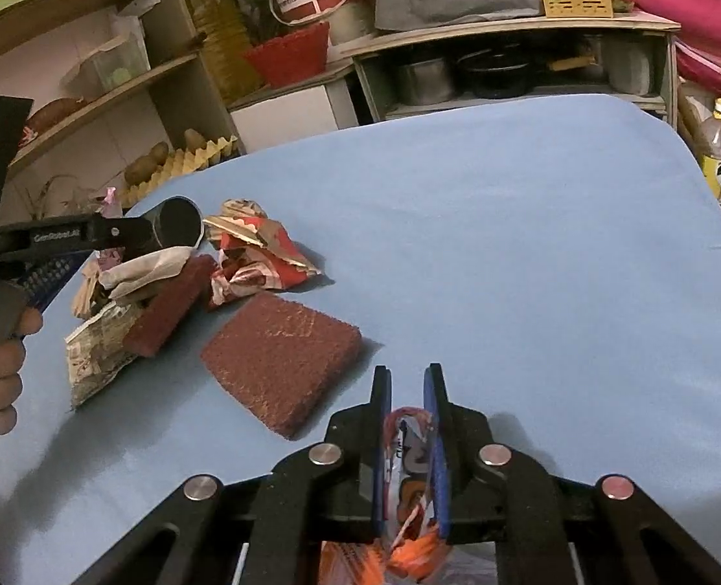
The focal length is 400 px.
Estimate depth: the spot at (109, 226).
(A) 20.9 centimetres (B) 5.0 centimetres (C) 10.2 centimetres (D) 2.4 centimetres
A
Estimate depth: the spot at (424, 164).
(A) 20.6 centimetres (B) 33.3 centimetres
B
Estimate depth: the spot at (665, 362).
(A) 25.6 centimetres (B) 3.4 centimetres (C) 13.1 centimetres (D) 6.7 centimetres
C
Estimate depth: the spot at (514, 56).
(A) 78.0 centimetres (B) 37.3 centimetres
A
Estimate depth: the spot at (695, 510).
(A) 4.6 centimetres (B) 1.4 centimetres (C) 8.4 centimetres (D) 2.5 centimetres
C
Estimate depth: the spot at (478, 473).
(A) 22.6 centimetres (B) 40.2 centimetres (C) 7.1 centimetres (D) 12.7 centimetres
C
